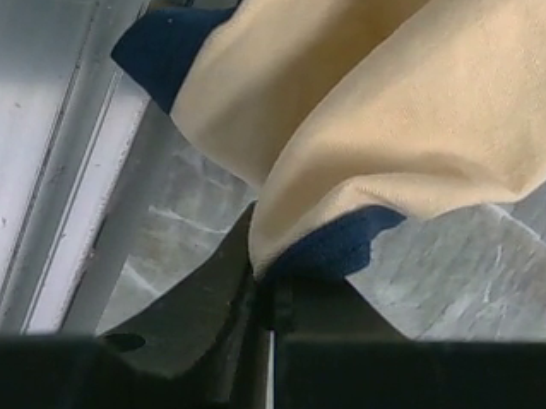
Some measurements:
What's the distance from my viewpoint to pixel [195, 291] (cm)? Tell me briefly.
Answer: Roughly 9.5 cm from the viewpoint.
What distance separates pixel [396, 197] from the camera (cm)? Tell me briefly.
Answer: Somewhere near 10.8 cm.
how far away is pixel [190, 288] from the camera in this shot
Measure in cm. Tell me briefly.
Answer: Close to 9.7 cm.
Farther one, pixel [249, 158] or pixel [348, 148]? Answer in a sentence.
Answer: Pixel [249, 158] is deeper.
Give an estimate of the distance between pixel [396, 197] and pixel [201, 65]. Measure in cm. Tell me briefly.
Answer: Straight line: 4.8 cm.
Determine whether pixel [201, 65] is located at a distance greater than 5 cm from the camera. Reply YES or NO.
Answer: YES
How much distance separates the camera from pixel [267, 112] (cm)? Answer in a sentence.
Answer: It's 13.8 cm away.
